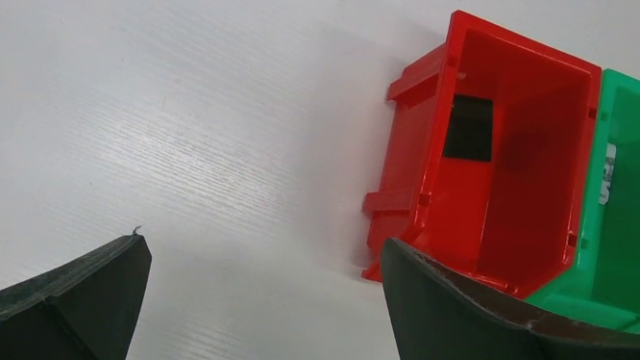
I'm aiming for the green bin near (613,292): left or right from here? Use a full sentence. Compared with the jaws, the green bin near (613,292) is off to the right.
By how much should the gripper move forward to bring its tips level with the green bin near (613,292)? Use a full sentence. Looking down the gripper's axis, the fingertips are behind the green bin near (613,292) by 82 millimeters.
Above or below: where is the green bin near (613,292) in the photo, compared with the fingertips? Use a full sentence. In the photo, the green bin near (613,292) is below the fingertips.
